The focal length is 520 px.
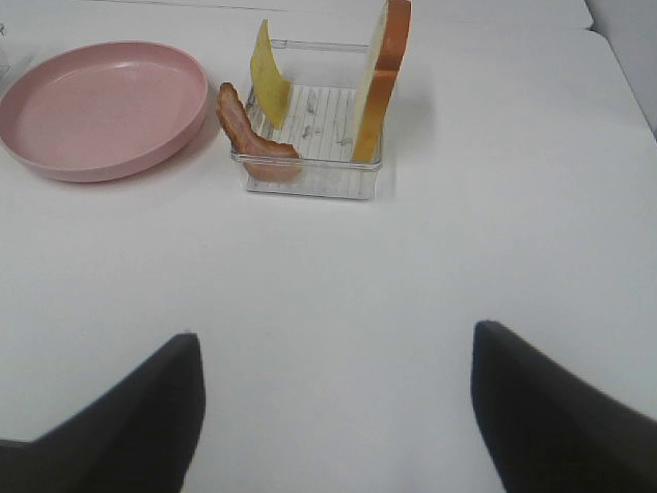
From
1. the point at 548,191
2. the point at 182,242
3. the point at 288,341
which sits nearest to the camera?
the point at 288,341

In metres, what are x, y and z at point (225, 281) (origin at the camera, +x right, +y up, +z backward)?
(-0.082, -0.028, -0.417)

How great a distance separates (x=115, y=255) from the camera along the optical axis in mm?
433

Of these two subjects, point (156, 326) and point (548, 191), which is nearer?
point (156, 326)

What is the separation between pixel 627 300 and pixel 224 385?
0.310 m

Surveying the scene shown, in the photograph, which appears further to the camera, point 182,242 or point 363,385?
point 182,242

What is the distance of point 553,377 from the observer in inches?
3.62

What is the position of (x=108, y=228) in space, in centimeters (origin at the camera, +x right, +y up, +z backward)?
(-19.0, 1.5, -45.1)

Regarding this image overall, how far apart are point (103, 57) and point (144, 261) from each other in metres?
0.285

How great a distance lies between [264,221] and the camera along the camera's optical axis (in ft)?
1.494

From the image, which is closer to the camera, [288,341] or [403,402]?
[403,402]

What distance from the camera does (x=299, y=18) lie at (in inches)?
26.27

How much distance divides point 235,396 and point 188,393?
10.37 inches

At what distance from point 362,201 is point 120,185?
0.224 metres

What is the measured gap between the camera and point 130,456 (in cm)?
8.1

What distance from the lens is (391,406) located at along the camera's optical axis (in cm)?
35.5

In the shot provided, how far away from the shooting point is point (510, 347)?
0.103m

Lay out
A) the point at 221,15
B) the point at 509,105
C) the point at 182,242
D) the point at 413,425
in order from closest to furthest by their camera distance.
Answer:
the point at 413,425
the point at 182,242
the point at 509,105
the point at 221,15

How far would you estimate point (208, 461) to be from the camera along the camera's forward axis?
0.335 metres

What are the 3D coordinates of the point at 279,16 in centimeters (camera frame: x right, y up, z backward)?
(-6.3, 30.0, -66.9)

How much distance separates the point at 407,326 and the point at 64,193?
0.329 m

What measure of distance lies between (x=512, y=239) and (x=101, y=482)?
418 millimetres

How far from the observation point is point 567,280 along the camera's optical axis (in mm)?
417
